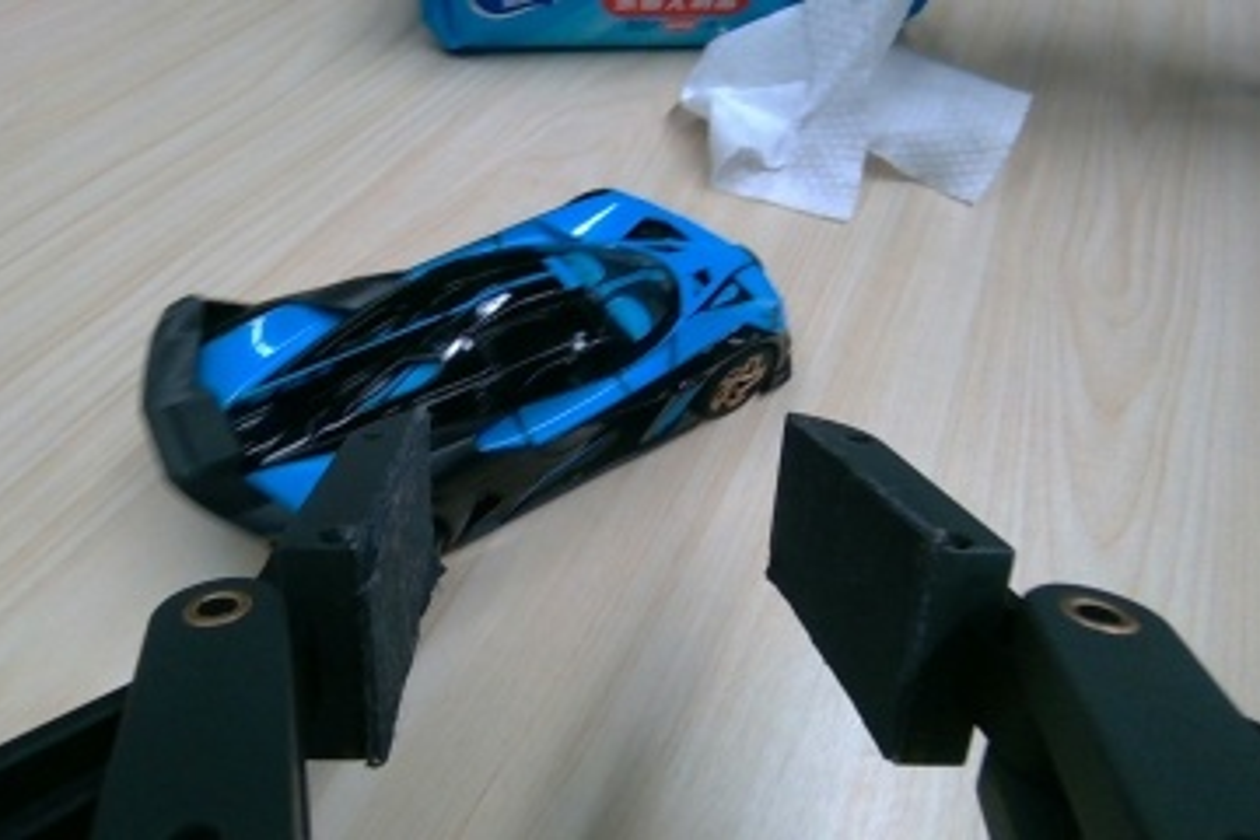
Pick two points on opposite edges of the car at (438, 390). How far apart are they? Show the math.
Real size ≈ 14.1 cm
Opposite edges: (165, 462), (781, 301)
Apparent size = √((781 - 165)² + (462 - 301)²) = 637 px
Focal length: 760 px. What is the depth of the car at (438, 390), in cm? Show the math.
Depth = focal length · real size / apparent size = 760 · 14.1 / 637 = 16.8 cm
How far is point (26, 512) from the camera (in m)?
0.17
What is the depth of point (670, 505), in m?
0.17
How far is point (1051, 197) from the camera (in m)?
0.25
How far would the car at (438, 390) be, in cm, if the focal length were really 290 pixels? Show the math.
Depth = focal length · real size / apparent size = 290 · 14.1 / 637 = 6.4 cm
